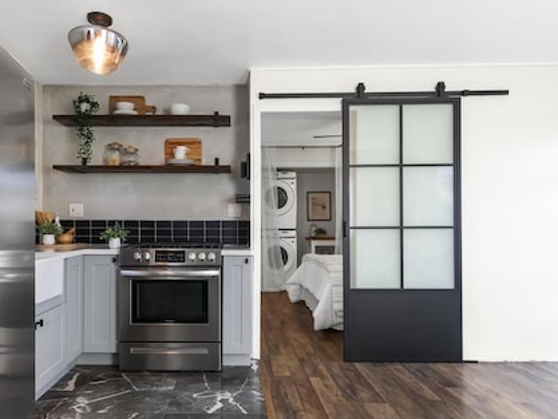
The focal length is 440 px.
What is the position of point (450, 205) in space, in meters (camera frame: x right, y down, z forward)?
(1.32, -0.03, 3.68)

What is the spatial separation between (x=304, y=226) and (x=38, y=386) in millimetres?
6098

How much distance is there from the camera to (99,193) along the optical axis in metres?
3.81

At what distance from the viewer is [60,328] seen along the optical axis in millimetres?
2749

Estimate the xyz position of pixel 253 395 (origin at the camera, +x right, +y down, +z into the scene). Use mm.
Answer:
(-165, 1155, 2729)

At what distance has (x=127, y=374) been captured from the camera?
9.91 feet

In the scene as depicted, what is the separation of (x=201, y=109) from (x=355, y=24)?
159cm

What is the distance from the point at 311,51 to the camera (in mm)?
3248

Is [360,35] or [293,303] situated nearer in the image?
[360,35]

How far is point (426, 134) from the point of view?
3672 millimetres

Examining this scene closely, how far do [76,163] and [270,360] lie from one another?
2381mm

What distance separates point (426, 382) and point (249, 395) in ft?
4.04

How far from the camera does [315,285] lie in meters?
4.77

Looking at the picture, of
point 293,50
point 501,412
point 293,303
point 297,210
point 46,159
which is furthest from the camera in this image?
point 297,210

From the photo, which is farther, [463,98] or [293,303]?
[293,303]

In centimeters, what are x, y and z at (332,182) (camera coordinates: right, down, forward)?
(95, -49, 840)

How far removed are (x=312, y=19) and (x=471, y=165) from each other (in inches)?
71.2

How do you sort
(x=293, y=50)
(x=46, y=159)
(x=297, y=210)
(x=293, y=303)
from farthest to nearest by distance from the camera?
(x=297, y=210), (x=293, y=303), (x=46, y=159), (x=293, y=50)

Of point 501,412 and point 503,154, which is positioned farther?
point 503,154

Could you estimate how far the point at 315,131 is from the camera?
582 centimetres

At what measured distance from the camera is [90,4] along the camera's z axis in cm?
237

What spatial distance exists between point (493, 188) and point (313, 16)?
203 centimetres

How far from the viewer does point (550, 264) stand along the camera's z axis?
3738 mm
